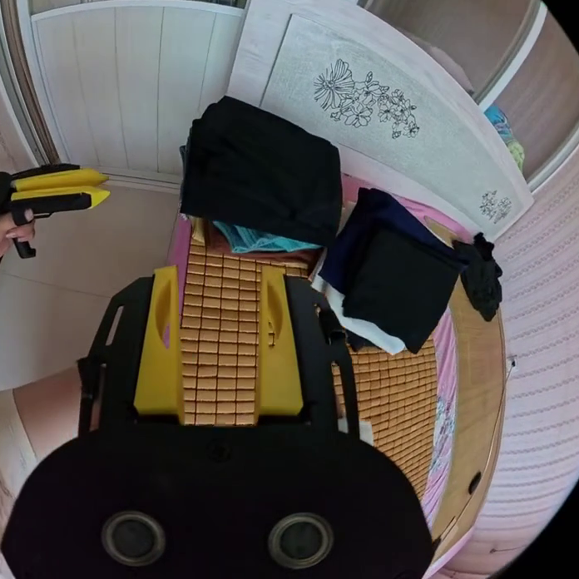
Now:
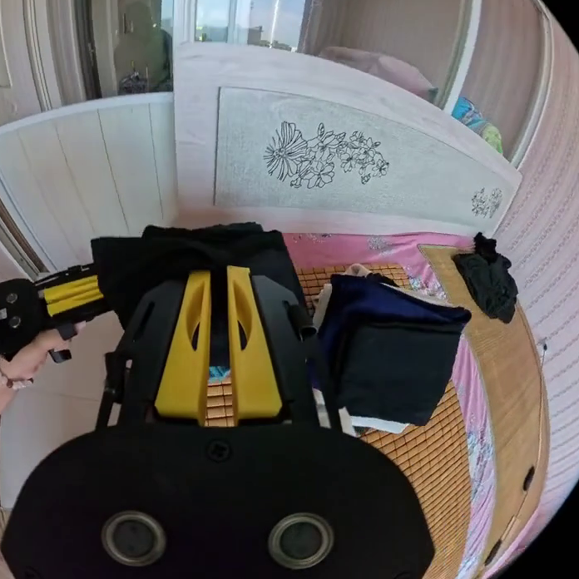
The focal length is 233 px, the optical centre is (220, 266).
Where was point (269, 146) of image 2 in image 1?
[321, 76]
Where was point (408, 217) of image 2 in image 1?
[423, 186]
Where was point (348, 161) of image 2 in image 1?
[385, 113]
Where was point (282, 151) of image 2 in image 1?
[331, 84]
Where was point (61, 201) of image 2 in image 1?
[96, 89]
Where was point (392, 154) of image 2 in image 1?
[424, 121]
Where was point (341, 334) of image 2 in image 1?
[360, 236]
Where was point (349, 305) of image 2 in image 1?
[373, 213]
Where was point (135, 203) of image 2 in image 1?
[172, 101]
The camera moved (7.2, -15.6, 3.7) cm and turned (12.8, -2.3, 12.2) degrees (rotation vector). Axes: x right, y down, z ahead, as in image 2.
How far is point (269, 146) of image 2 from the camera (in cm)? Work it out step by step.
In image 1: (321, 76)
Lens distortion: too large to triangulate
Estimated depth ≈ 56.5 cm
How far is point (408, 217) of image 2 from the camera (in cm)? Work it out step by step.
In image 1: (423, 186)
Lens distortion: too large to triangulate
Estimated depth ≈ 74.0 cm
